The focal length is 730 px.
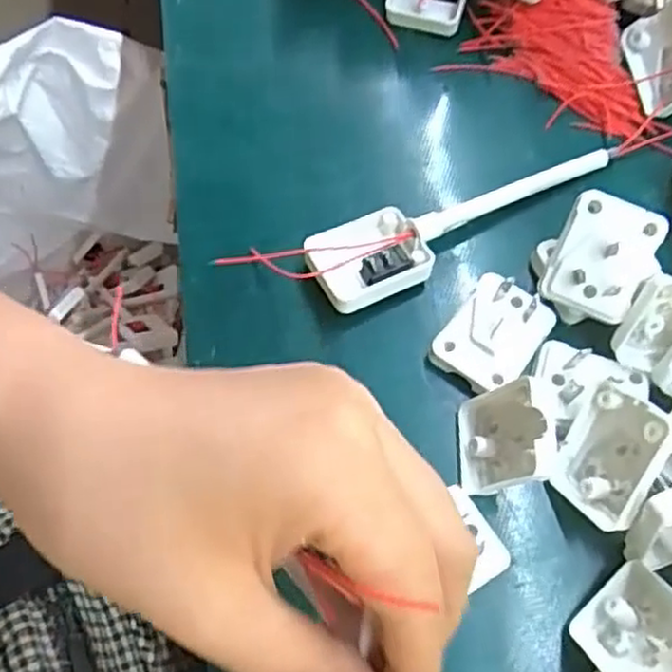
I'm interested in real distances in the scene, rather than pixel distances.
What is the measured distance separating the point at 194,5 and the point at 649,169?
0.804 feet

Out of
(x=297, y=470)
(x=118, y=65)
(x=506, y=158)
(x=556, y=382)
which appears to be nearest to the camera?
(x=297, y=470)

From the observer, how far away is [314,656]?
167 millimetres

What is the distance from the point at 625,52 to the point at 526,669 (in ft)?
0.965

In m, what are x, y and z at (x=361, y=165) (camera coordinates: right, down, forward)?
(0.013, -0.084, 0.367)

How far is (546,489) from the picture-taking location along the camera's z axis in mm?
292

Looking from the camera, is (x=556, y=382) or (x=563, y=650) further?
(x=556, y=382)

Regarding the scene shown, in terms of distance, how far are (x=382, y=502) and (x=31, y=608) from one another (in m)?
0.219

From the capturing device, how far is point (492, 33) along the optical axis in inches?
14.60

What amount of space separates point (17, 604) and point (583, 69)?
13.98 inches

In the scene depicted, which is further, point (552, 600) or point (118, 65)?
point (118, 65)

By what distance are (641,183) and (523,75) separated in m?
0.081

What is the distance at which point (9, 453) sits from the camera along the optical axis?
16.9 centimetres

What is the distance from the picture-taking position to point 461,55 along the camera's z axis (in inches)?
14.82

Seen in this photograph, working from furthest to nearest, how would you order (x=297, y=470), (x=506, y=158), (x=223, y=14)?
(x=223, y=14)
(x=506, y=158)
(x=297, y=470)

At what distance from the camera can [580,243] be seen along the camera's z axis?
302 mm

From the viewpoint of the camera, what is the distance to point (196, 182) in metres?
0.366

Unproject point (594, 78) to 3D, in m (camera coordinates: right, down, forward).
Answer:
(0.126, -0.125, 0.361)

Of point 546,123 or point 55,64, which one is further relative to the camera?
point 55,64

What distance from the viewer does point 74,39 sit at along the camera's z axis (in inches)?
20.09

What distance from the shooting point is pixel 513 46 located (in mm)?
371

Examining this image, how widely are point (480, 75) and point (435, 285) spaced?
0.390ft

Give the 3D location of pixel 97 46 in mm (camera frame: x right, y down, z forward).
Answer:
(-161, -196, 508)
